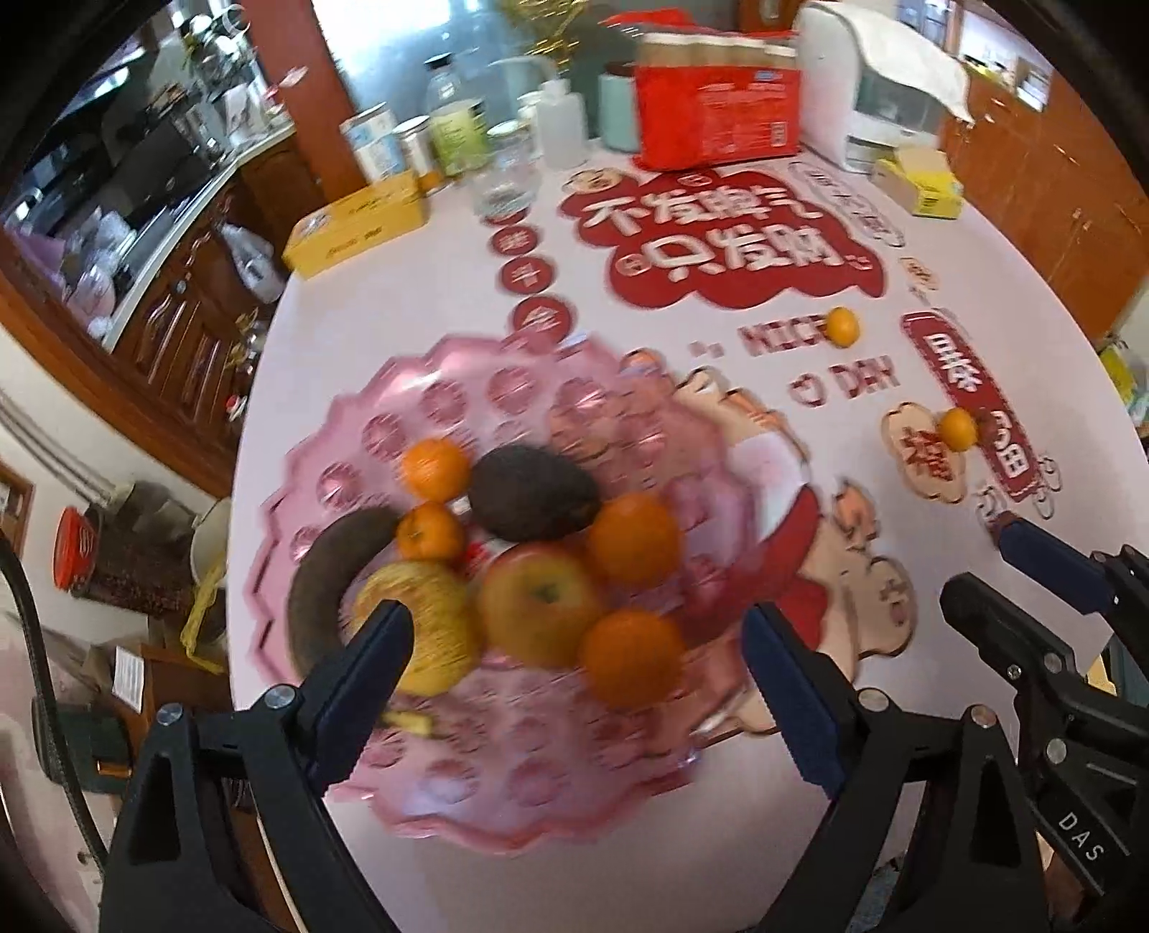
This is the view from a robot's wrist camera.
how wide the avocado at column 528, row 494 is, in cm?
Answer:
4.7 cm
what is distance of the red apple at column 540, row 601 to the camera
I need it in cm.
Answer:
19.5 cm
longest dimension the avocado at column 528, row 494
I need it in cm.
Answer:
6.8 cm
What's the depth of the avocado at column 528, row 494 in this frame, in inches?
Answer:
8.4 in
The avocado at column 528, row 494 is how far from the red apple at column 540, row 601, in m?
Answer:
0.052 m
